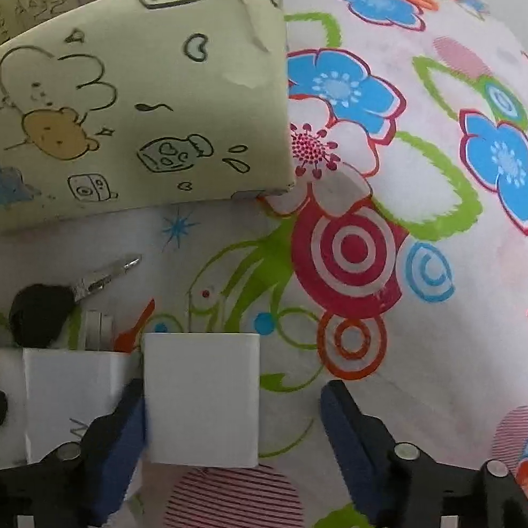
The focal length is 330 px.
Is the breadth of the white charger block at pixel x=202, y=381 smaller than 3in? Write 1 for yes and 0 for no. 1
